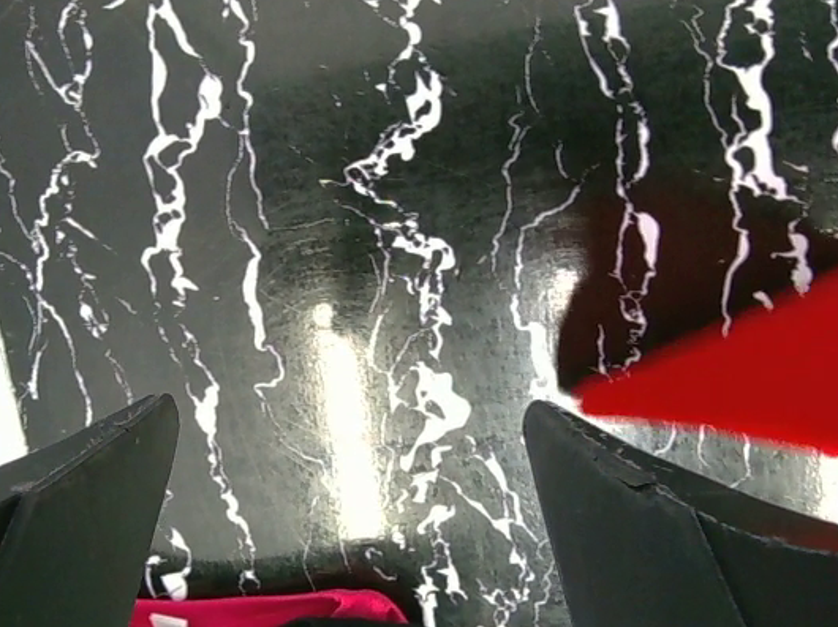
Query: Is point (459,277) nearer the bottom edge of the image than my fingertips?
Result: No.
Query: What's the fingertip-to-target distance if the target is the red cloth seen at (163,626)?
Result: Close to 10.4 inches.
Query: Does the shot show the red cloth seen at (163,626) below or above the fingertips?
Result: The red cloth seen at (163,626) appears below the fingertips in the shot.
